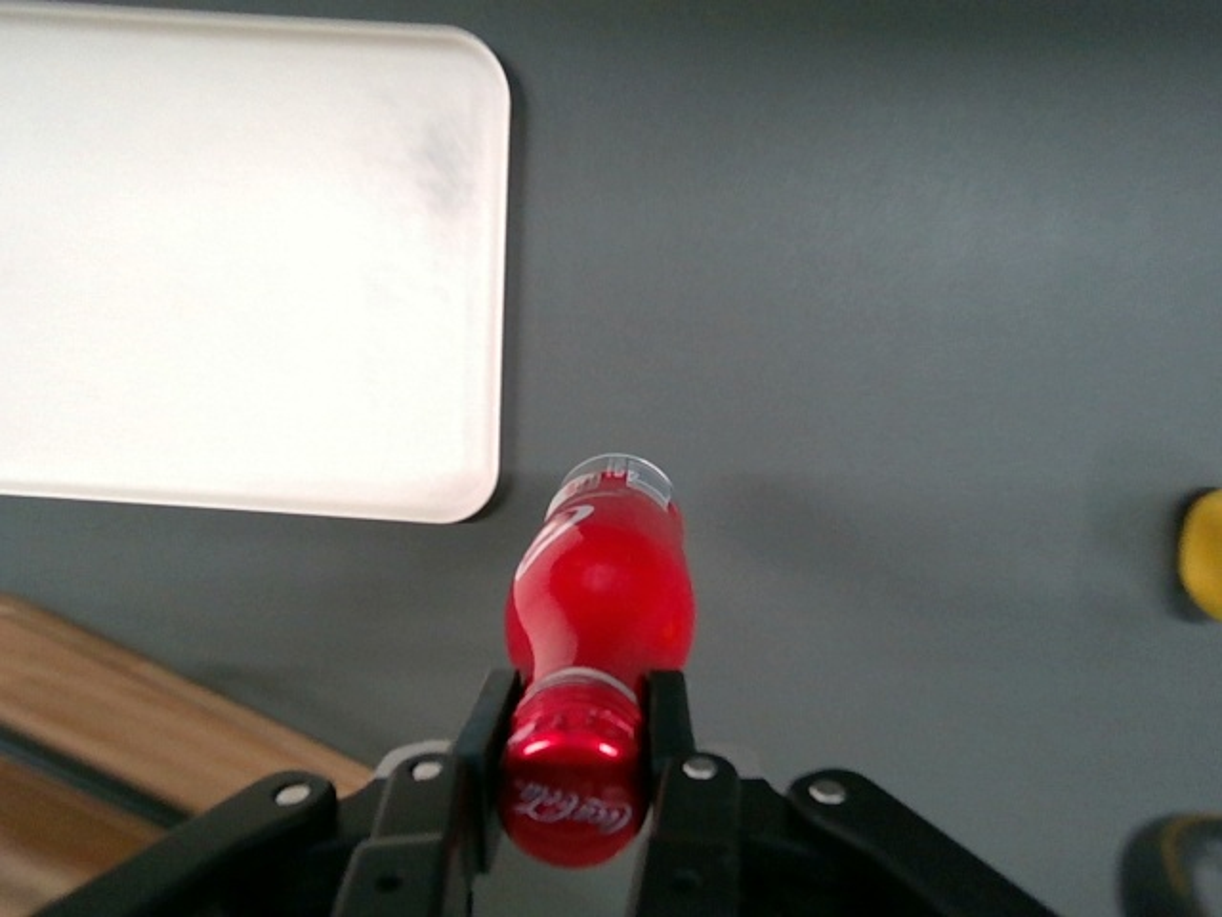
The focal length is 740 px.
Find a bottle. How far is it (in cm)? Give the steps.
Position in the image: (600, 610)
Edge pixels: (510, 657), (682, 664)
Size in pixels = sqrt((682 - 510)^2 + (664 - 657)^2) = 172 px
True size: about 4.0 cm
Distance = focal length * true size / size in pixels = 740 * 4.0 / 172 = 17.2 cm
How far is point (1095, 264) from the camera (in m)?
0.42
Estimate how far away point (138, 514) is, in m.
0.44
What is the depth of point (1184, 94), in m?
0.40
